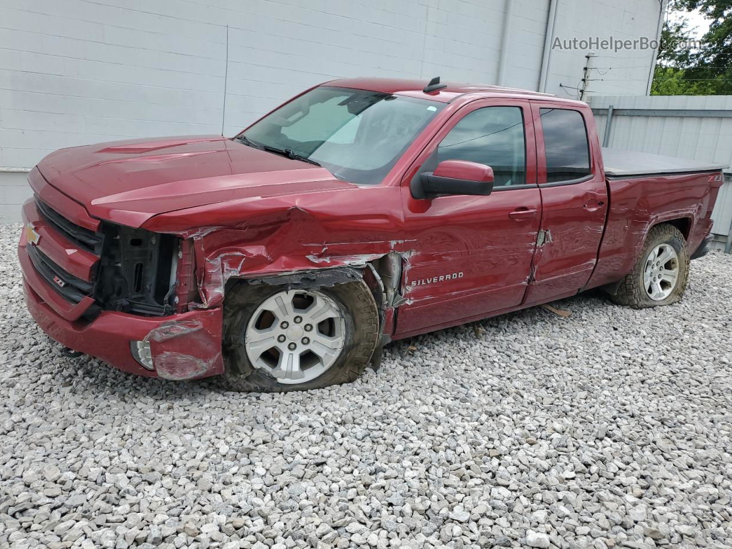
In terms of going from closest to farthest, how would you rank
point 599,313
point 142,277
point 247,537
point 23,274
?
point 247,537 < point 142,277 < point 23,274 < point 599,313

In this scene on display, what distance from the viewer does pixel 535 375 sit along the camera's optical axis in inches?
160

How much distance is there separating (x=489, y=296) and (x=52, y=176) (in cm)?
284

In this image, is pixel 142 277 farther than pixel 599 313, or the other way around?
pixel 599 313

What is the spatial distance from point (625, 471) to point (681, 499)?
28 cm

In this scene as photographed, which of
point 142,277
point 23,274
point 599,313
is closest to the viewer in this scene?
point 142,277

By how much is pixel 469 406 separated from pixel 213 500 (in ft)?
5.35

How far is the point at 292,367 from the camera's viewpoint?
342 centimetres

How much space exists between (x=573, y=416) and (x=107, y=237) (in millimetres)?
2764

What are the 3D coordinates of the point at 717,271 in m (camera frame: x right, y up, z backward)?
(4.54, 0.04, -7.70)

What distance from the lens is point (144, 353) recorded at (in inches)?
115

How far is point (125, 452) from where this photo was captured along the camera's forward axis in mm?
2771

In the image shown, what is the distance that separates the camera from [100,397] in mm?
3202

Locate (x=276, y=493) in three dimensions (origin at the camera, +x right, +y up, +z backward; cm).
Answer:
(-39, -96, -261)

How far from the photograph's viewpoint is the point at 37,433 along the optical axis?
2862 mm

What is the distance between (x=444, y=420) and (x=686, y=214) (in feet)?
12.5

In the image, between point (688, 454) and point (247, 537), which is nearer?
point (247, 537)

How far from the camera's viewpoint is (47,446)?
278cm

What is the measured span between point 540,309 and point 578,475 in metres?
2.63

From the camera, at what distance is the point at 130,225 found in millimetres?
2711

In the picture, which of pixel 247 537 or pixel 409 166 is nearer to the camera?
pixel 247 537

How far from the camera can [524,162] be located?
13.8ft

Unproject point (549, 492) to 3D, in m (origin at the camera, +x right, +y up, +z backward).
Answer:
(0.86, -1.02, -2.79)
